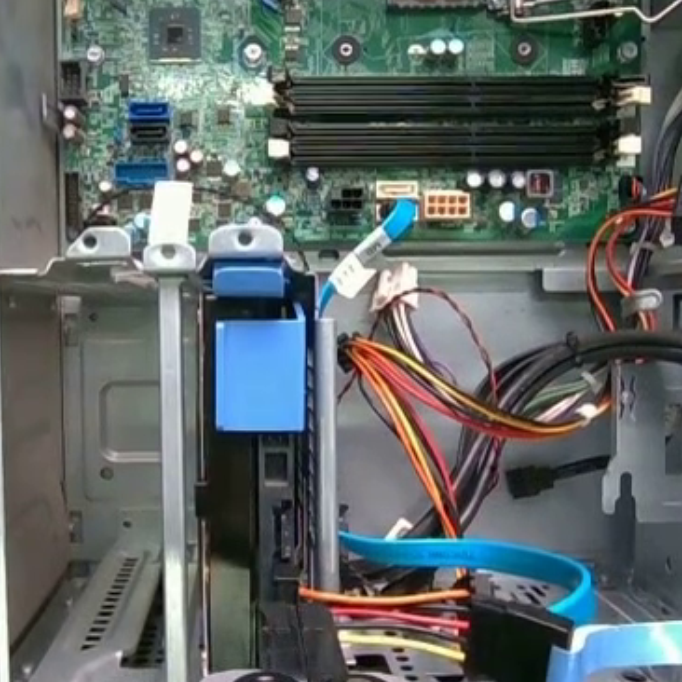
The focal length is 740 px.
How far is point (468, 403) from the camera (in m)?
0.257
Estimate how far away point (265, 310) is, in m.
0.177
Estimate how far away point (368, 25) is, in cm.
31.3
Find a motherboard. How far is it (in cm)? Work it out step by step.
Pixel: (315, 60)
Edges: (62, 72), (638, 72)
Span in the image = 638 - 62 = 576 px
Physical span ≈ 24.5 cm
Depth = focal length · physical span / span in the image = 740 · 24.5 / 576 = 31.5 cm
